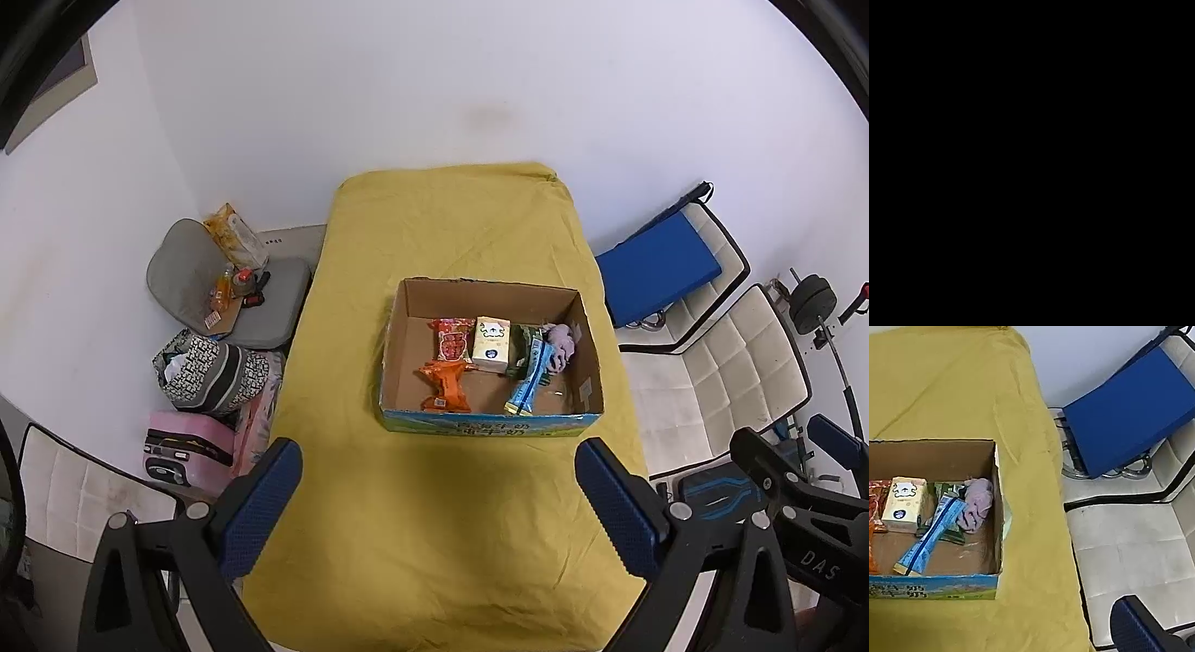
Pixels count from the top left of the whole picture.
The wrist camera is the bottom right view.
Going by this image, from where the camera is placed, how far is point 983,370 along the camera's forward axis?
2.796 ft

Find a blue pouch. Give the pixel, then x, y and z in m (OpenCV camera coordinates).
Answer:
(927, 542), at (-0.151, 0.079, 0.480)

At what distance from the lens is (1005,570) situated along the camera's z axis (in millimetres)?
564

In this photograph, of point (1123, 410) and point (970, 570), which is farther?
point (1123, 410)

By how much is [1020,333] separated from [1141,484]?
0.632m

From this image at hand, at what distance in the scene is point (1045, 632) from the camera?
504 mm

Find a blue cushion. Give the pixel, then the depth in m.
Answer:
(1131, 418), 1.035 m

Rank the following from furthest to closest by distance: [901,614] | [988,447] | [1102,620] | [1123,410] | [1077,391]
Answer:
[1077,391]
[1123,410]
[1102,620]
[988,447]
[901,614]

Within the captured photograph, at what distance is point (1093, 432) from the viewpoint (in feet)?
3.637

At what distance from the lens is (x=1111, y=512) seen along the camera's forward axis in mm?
1042

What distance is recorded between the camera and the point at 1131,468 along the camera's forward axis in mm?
1161

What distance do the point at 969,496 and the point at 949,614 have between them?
0.204 metres

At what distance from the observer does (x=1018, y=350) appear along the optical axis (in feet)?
3.008

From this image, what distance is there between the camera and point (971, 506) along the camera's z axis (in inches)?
22.34

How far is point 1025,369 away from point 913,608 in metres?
0.663

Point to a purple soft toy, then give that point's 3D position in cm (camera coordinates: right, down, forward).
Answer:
[977, 503], at (-9.1, 2.5, 57.1)

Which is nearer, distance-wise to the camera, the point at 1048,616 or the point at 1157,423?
the point at 1048,616

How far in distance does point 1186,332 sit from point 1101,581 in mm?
869

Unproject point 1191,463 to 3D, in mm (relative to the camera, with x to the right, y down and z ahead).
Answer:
(509, -81, 999)

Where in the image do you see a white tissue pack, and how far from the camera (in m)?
(905,503), 0.564 m

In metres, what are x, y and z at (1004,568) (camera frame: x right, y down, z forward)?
(-0.044, 0.134, 0.566)
